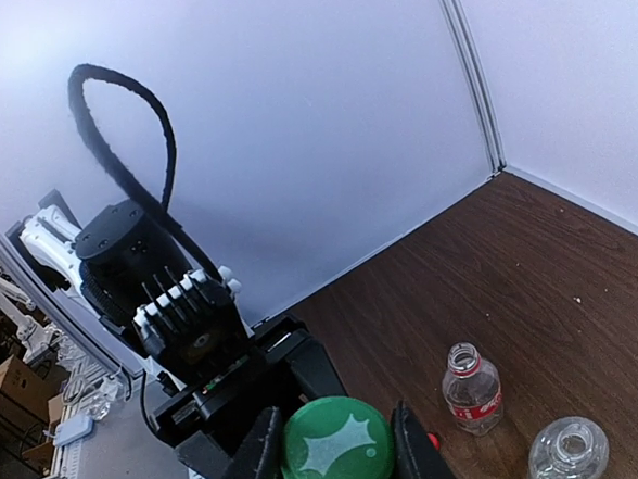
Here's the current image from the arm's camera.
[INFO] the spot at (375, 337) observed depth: 57.4 cm.
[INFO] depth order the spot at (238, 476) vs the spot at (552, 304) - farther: The spot at (552, 304).
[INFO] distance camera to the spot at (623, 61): 34.5 cm.
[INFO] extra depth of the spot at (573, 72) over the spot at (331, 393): 28.7 cm.
